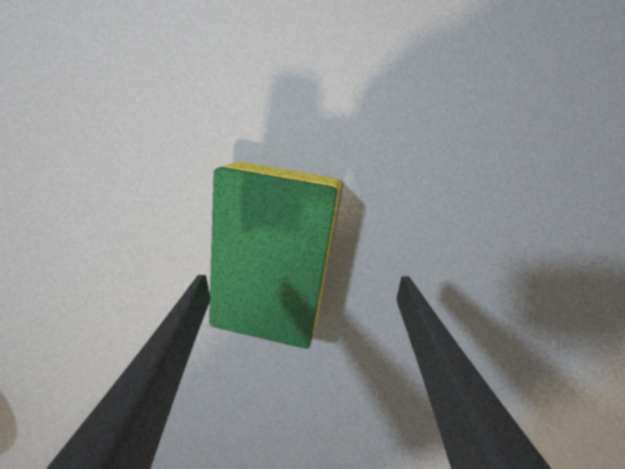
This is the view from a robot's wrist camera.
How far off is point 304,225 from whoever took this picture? Looks like 0.164 m.
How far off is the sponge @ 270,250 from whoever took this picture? Looks like 0.173 m.
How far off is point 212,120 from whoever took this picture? Looks like 0.187 m.
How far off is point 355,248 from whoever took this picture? Looks like 0.199 m.
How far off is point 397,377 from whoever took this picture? Looks like 0.226 m.
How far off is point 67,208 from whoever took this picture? Looks like 0.226 m.
